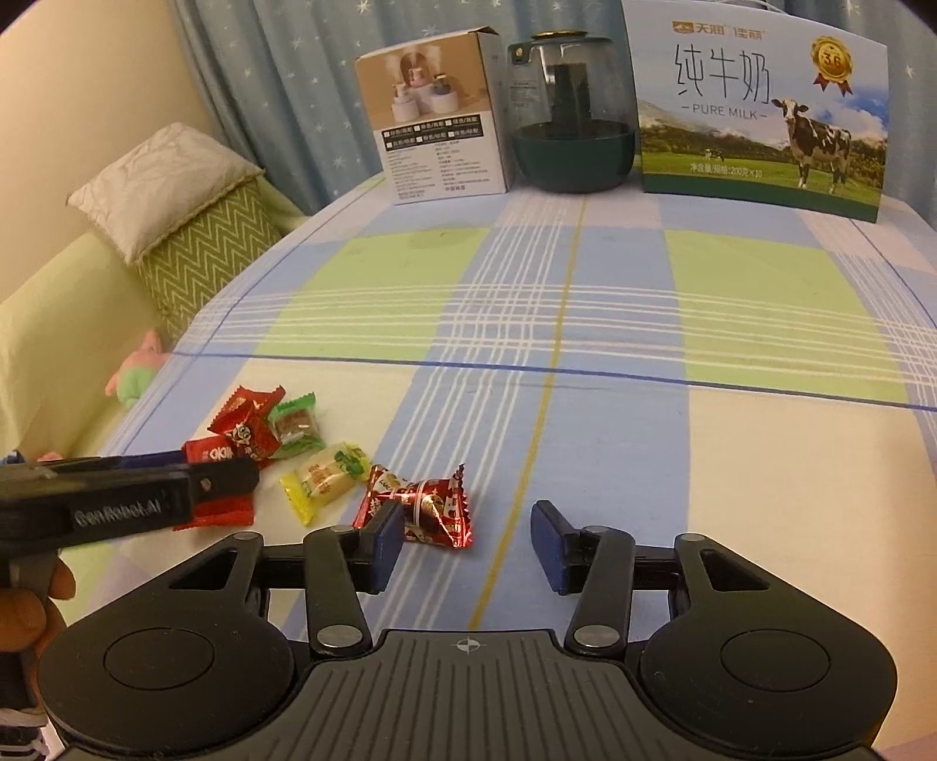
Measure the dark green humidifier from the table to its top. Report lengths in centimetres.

15.5cm

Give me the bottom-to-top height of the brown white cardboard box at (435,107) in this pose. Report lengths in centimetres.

17.1cm

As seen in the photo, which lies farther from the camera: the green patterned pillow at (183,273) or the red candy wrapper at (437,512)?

the green patterned pillow

